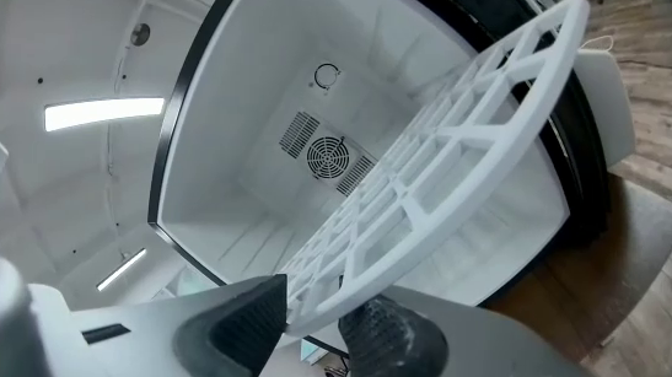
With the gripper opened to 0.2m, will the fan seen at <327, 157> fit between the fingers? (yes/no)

Yes.

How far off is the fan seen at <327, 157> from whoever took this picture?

Around 0.347m.

